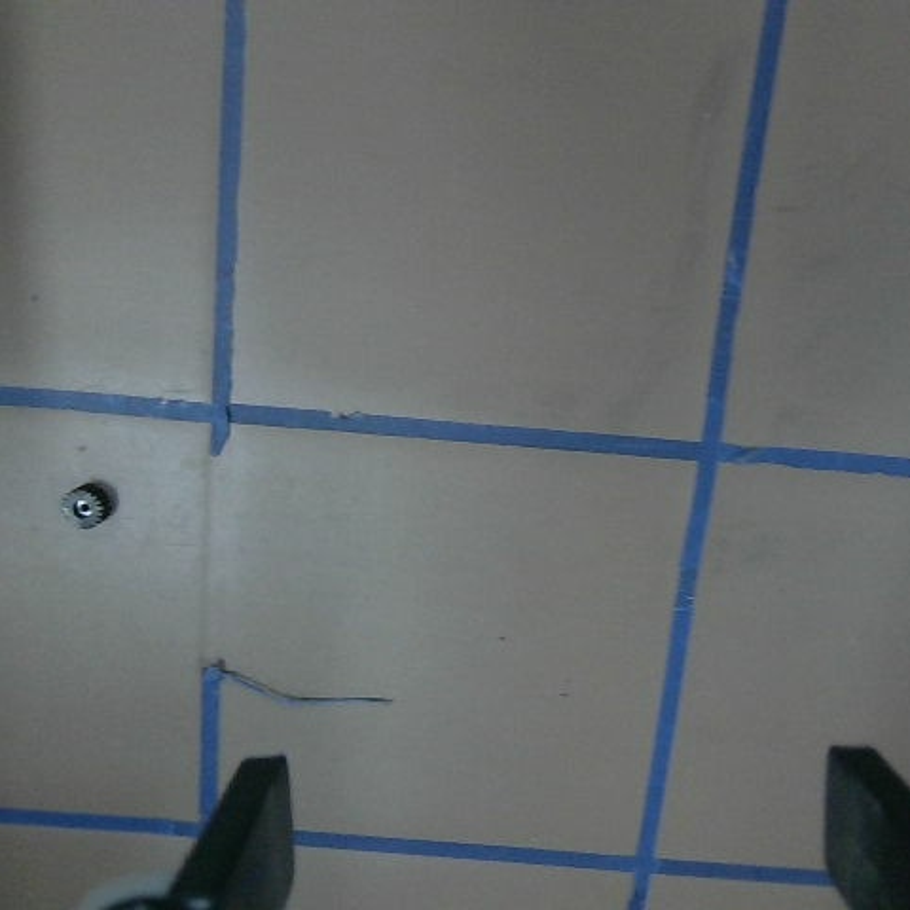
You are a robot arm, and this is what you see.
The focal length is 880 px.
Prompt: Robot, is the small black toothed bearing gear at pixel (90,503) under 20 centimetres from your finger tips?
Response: No

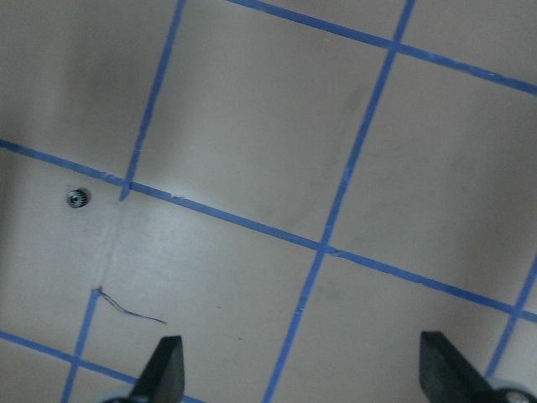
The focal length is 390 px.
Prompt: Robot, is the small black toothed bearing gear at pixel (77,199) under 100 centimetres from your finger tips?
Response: Yes

